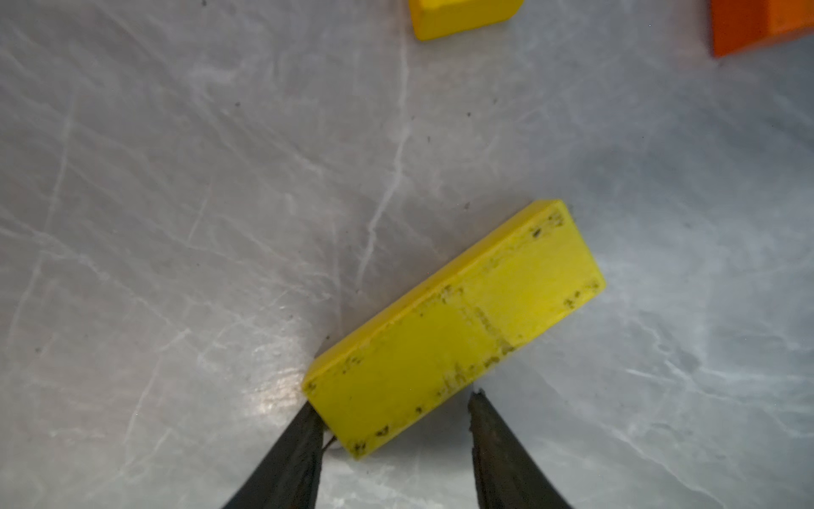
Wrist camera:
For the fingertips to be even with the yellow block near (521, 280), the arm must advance 8 millimeters.
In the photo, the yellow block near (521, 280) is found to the right of the gripper.
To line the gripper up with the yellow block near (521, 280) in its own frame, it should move 35 millimeters to the right and 43 millimeters up.
